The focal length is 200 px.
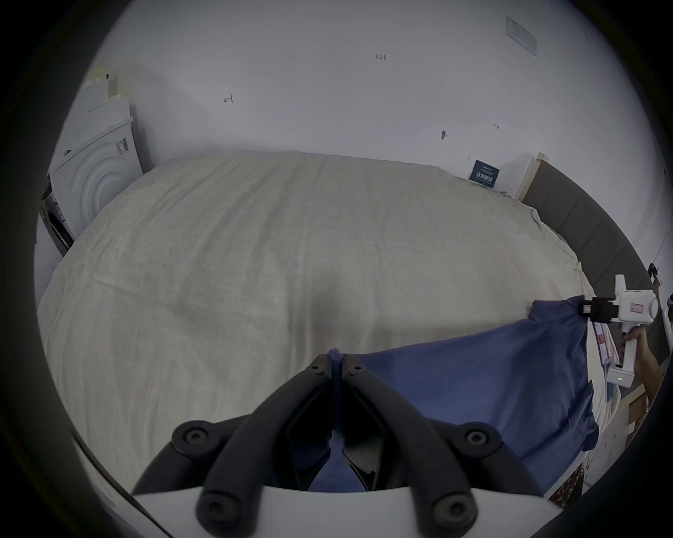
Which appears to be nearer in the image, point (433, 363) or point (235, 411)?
point (235, 411)

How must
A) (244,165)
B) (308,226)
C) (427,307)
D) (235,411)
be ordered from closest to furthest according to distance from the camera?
1. (235,411)
2. (427,307)
3. (308,226)
4. (244,165)

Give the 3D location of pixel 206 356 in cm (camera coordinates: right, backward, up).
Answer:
(-15.6, -19.0, -10.4)

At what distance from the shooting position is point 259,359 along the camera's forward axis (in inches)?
7.90

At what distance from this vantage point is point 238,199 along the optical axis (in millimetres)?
411

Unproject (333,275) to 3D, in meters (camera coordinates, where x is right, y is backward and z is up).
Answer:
(-0.005, -0.289, -0.008)

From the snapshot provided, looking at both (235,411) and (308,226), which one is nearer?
(235,411)

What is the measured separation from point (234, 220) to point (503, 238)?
0.68 m

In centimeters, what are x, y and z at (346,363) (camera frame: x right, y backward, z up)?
(0.5, -9.7, -4.9)

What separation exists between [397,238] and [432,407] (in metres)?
0.29

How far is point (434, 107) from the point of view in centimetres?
58.8

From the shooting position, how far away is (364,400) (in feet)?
0.22

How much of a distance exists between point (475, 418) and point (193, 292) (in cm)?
41.4

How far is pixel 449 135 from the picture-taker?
0.67 meters

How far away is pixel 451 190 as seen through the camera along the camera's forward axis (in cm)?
59.4

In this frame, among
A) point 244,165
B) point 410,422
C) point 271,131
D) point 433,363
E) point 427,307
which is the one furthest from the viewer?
point 271,131

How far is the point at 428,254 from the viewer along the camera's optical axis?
1.124 ft

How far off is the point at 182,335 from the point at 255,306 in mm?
112

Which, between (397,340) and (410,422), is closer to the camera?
(410,422)

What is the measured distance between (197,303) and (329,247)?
223 millimetres

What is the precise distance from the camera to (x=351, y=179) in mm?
541

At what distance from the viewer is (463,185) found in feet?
2.20

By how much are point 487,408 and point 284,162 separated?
0.80m
